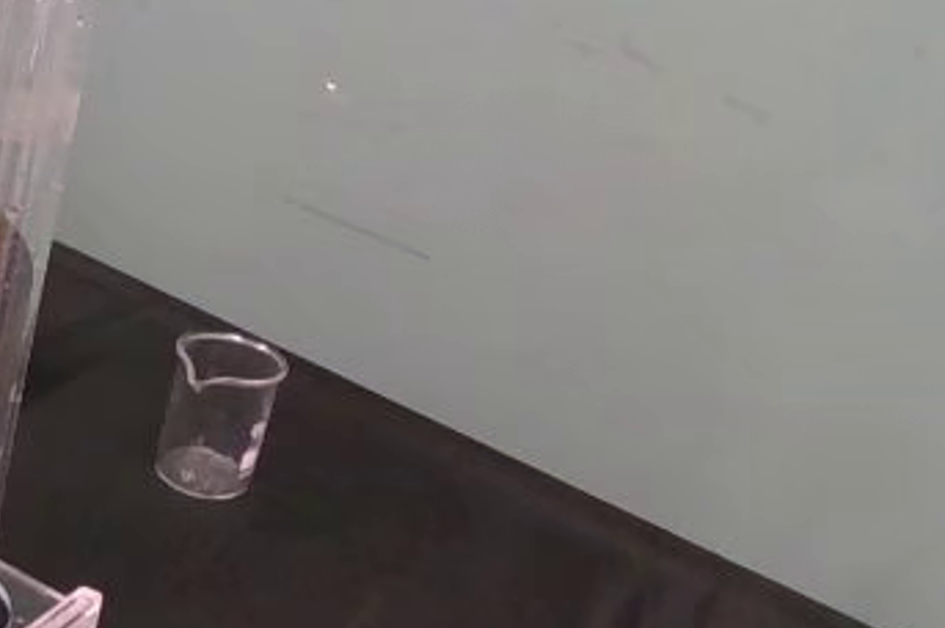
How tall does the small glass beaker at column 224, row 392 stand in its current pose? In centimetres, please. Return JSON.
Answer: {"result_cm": 5.0}
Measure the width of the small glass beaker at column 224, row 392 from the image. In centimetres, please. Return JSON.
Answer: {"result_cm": 3.3}
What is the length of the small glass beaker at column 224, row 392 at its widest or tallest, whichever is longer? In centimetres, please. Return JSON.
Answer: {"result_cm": 6.1}
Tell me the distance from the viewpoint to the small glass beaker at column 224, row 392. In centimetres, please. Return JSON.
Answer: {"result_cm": 36.8}
